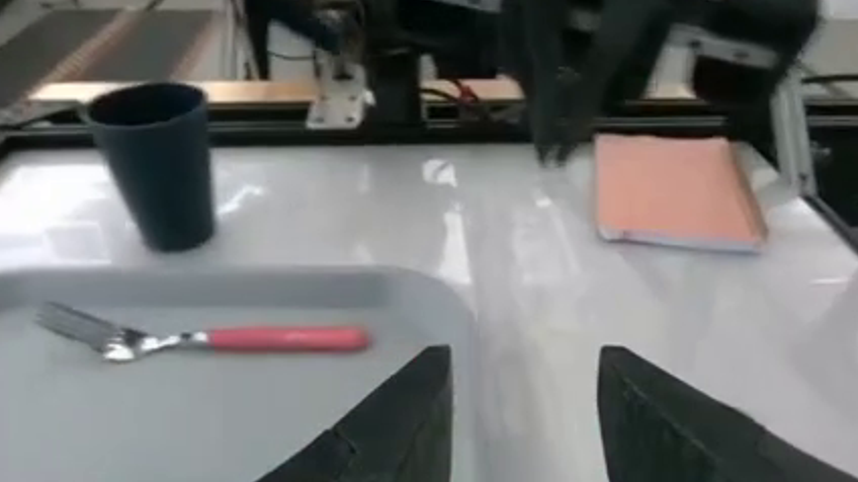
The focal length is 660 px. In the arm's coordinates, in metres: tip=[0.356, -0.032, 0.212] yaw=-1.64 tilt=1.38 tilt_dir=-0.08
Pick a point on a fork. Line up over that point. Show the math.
Fork: pixel (122, 343)
Spot straight below the gripper: below the picture
Offset right in the picture ≈ -0.220 m
Offset up in the picture ≈ 0.236 m
Picture right, in the arm's axes = (cos(yaw), sin(yaw)) = (cos(-1.64), sin(-1.64)) = (-0.069, -0.998)
Picture up, in the arm's axes = (-sin(yaw), cos(yaw)) = (0.998, -0.069)
Move = offset right * picture right + offset up * picture up = -0.220 * (-0.069, -0.998) + 0.236 * (0.998, -0.069) = (0.251, 0.203) m
Target = tip + move = (0.356, -0.032) + (0.251, 0.203) = (0.607, 0.171) m
Distance to move = sqrt(0.251^2 + 0.203^2) = 0.323 m
Lined up already (within 0.02 m)? 0.323 >= 0.02, so no
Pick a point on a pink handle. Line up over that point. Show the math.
Pink handle: pixel (247, 337)
Spot straight below the gripper: below the picture
Offset right in the picture ≈ -0.143 m
Offset up in the picture ≈ 0.243 m
Picture right, in the arm's axes = (cos(yaw), sin(yaw)) = (cos(-1.64), sin(-1.64)) = (-0.069, -0.998)
Picture up, in the arm's axes = (-sin(yaw), cos(yaw)) = (0.998, -0.069)
Move = offset right * picture right + offset up * picture up = -0.143 * (-0.069, -0.998) + 0.243 * (0.998, -0.069) = (0.252, 0.126) m
Target = tip + move = (0.356, -0.032) + (0.252, 0.126) = (0.608, 0.094) m
Distance to move = sqrt(0.252^2 + 0.126^2) = 0.282 m
Lined up already (within 0.02 m)? 0.282 >= 0.02, so no
